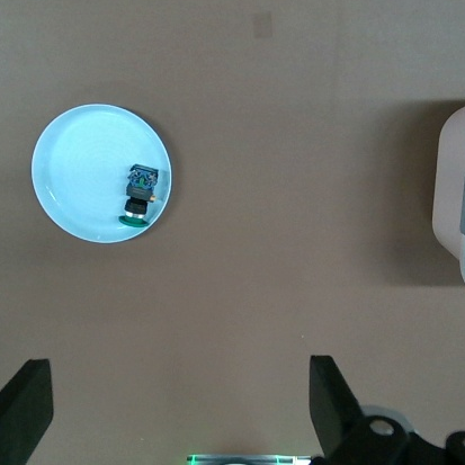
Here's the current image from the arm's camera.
For my lab report, what is the width of the blue plate located at 90,144, in inches? A rough figure will do.
7 in
